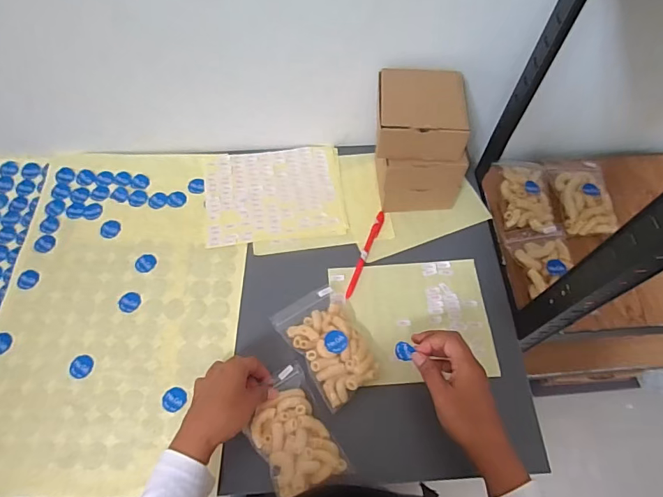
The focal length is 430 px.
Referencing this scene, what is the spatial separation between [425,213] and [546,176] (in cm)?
21.4

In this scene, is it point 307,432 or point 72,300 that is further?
point 72,300

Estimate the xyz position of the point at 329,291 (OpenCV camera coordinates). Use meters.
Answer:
(-0.002, 0.057, 0.579)

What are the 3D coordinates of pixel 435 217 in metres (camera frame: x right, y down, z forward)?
(0.154, -0.046, 0.642)

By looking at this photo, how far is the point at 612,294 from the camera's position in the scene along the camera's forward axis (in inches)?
17.68

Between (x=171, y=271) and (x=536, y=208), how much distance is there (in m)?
0.54

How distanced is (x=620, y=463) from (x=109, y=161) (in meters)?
1.85

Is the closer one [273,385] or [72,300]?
[273,385]

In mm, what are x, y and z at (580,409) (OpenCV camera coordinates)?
(966, 625, 1681)

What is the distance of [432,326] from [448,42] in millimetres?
396

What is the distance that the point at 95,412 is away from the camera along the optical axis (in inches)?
20.29

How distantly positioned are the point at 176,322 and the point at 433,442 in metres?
0.37

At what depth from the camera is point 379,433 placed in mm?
576

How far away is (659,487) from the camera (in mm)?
1415

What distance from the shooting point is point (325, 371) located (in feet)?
1.70

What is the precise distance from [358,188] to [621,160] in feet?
1.56

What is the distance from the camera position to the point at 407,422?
56.4 centimetres

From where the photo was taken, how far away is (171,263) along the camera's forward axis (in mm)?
609

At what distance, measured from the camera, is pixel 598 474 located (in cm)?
161.2

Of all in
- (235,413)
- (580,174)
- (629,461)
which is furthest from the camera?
(629,461)

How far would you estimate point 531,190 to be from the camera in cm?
65.5

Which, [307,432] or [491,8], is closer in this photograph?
[307,432]

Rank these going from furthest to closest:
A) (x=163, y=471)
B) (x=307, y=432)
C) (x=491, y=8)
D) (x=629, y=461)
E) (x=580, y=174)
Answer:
(x=629, y=461) > (x=580, y=174) > (x=491, y=8) > (x=307, y=432) > (x=163, y=471)
